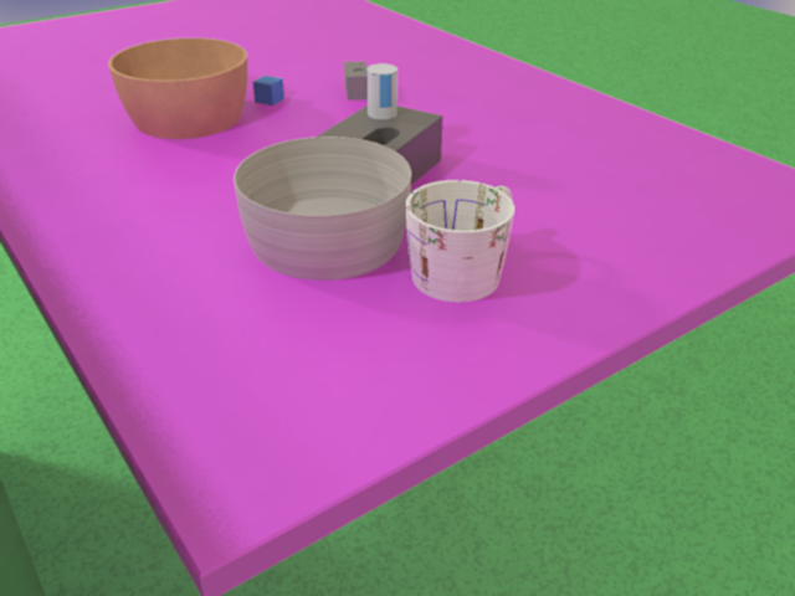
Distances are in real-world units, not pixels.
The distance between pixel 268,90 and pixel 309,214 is 33.8 centimetres.
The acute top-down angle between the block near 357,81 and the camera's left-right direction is 83°.
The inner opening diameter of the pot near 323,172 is 17.0 centimetres.
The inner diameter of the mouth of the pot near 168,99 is 16.9 centimetres.
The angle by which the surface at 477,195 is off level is 87°.
